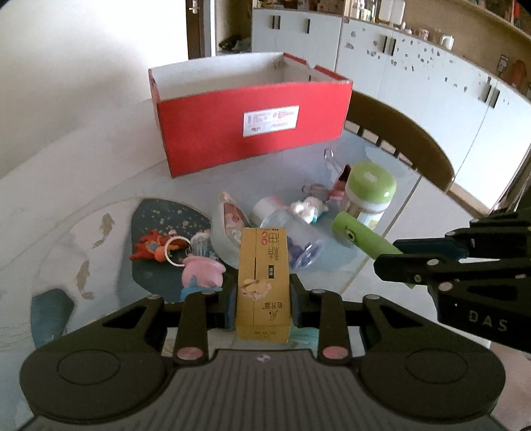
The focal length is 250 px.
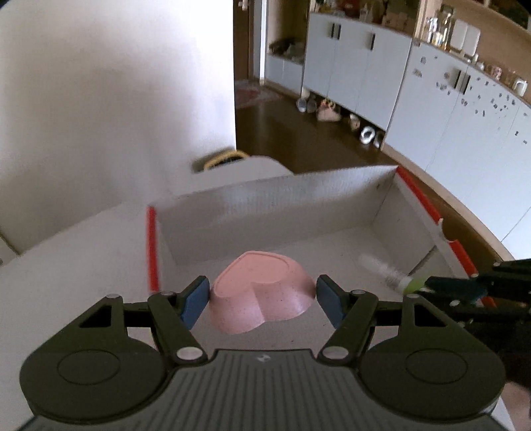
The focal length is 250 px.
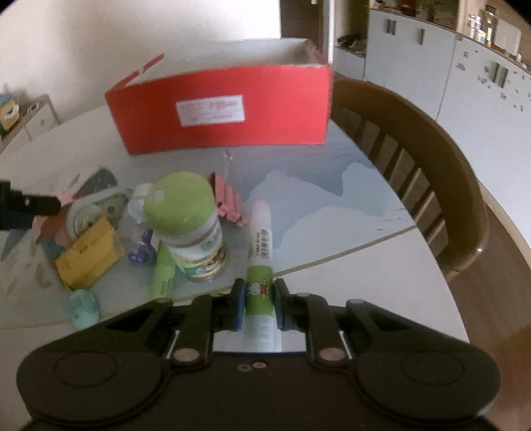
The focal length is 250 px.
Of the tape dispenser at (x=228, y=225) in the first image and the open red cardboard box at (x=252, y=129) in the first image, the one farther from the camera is the open red cardboard box.
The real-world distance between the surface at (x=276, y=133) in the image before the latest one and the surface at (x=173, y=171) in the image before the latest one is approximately forty-two inches.
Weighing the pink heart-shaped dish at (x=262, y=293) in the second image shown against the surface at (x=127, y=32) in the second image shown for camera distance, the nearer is the pink heart-shaped dish at (x=262, y=293) in the second image shown.
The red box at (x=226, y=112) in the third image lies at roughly ten inches from the camera.
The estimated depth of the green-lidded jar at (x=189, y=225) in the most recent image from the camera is five inches.
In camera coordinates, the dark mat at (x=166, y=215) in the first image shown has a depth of ten inches.
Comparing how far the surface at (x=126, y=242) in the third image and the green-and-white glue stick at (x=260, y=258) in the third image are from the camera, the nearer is the green-and-white glue stick at (x=260, y=258) in the third image.
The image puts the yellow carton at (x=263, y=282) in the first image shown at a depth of five inches.
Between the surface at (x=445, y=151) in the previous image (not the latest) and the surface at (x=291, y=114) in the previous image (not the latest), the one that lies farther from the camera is the surface at (x=291, y=114) in the previous image (not the latest).
